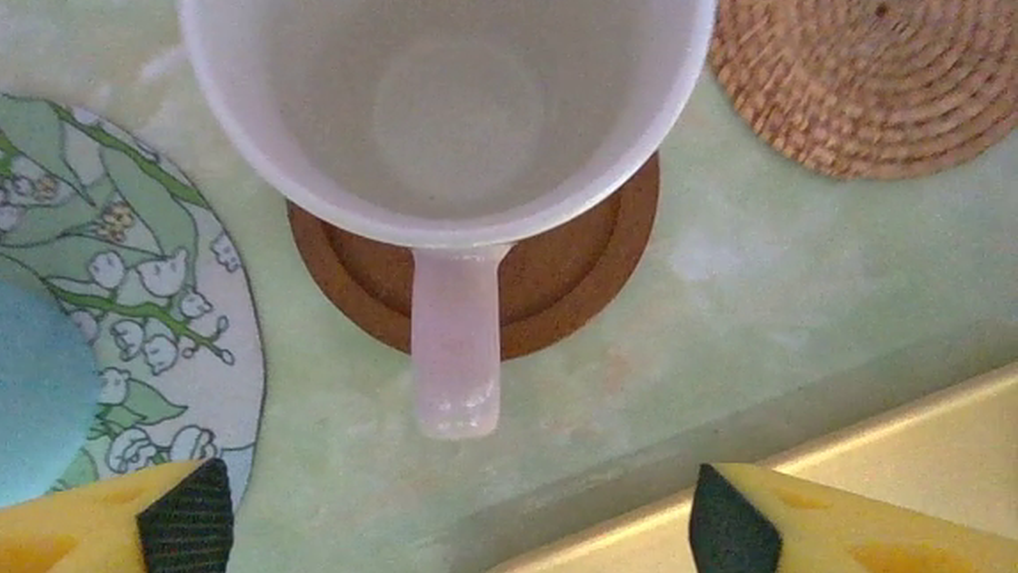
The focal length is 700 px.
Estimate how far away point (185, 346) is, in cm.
21.0
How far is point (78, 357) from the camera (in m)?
0.200
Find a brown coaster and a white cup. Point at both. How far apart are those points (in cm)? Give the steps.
Brown coaster: at (866, 41), depth: about 20.8 cm
White cup: at (476, 54), depth: about 21.3 cm
Offset in the image plane: about 11.8 cm
Depth offset = 21.3 - 20.8 = 0.5 cm
Total distance = sqrt(offset in the image plane^2 + depth offset^2) = sqrt(11.8^2 + 0.5^2) = 11.8 cm
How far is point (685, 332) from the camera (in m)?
0.209
